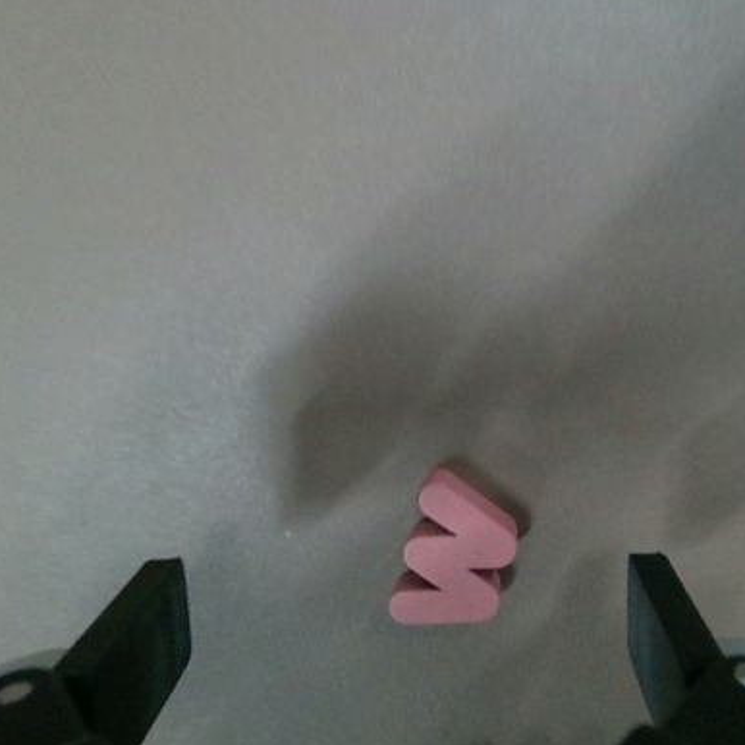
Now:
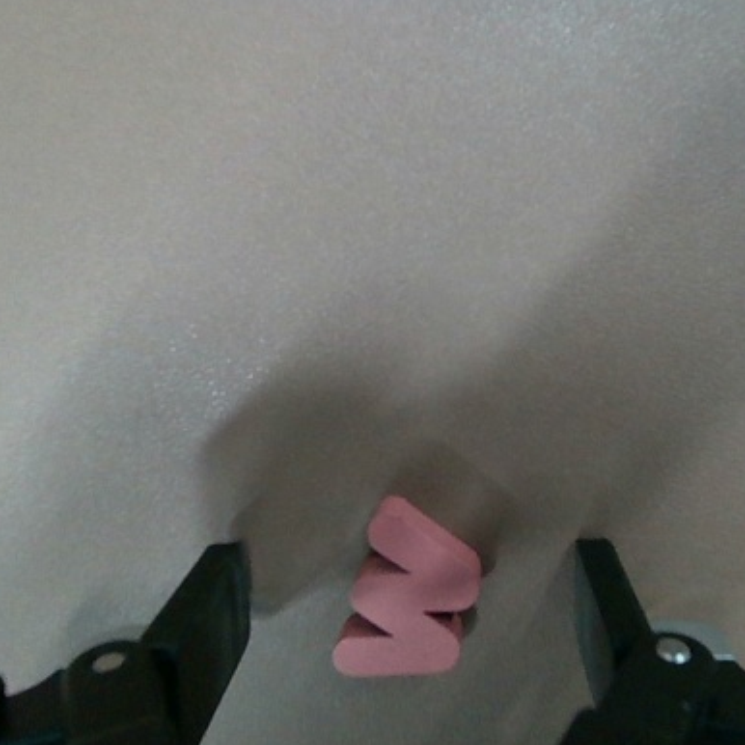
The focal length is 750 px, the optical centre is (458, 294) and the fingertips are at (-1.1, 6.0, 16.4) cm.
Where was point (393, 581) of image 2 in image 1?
[441, 542]
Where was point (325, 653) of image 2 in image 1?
[382, 603]
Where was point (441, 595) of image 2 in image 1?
[483, 555]
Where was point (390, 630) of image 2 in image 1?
[439, 584]
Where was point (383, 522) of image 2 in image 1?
[431, 490]
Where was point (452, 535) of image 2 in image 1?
[492, 503]
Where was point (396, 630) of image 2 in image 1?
[444, 584]
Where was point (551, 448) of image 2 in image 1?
[580, 426]
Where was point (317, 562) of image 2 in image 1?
[375, 520]
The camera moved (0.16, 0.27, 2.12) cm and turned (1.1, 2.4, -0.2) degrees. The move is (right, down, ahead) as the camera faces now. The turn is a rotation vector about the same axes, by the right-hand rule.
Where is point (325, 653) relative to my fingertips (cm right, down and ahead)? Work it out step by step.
In image 1: (382, 603)
Lens distortion: small
Corrected for the turn = (382, 603) rotated by (-1.1, -2.4, 0.2) degrees = (348, 621)
Disparity in y = 621 - 653 = -32 px
Pixels from centre = 621 - 294 = 327 px
Depth = (focal length * move down - pixels from centre * move ahead) / disparity = (750 * 0.27 - 327 * 2.12) / (-32) = (202.5 - 693.24) / (-32) = -490.74 / (-32) = 15.3 cm
Right of the camera = (x - centre x) * depth / focal length = (325 - 458) * 15.3 / 750 = -2.7 cm
Down from the camera = (y - centre y) * depth / focal length = (653 - 294) * 15.3 / 750 = 7.3 cm
Offset = (right, down, depth) - fingertips = (-2.7, 7.3, 15.3) - (-1.1, 6.0, 16.4) = (-1.6, 1.3, -1.1) cm
Is that point where the fingertips would close? maybe
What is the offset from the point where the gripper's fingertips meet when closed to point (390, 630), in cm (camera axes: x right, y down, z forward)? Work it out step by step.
In image 1: (439, 584)
Lens distortion: small
Corrected for the turn = (439, 584) rotated by (-1.1, -2.4, 0.2) degrees = (406, 601)
Disparity in y = 601 - 630 = -29 px
Pixels from centre = 601 - 294 = 307 px
Depth = (focal length * move down - pixels from centre * move ahead) / disparity = (750 * 0.27 - 307 * 2.12) / (-29) = (202.5 - 650.84) / (-29) = -448.34 / (-29) = 15.5 cm
Right of the camera = (x - centre x) * depth / focal length = (390 - 458) * 15.5 / 750 = -1.4 cm
Down from the camera = (y - centre y) * depth / focal length = (630 - 294) * 15.5 / 750 = 6.9 cm
Offset = (right, down, depth) - fingertips = (-1.4, 6.9, 15.5) - (-1.1, 6.0, 16.4) = (-0.3, 0.9, -0.9) cm
Is that point where the fingertips would close? yes
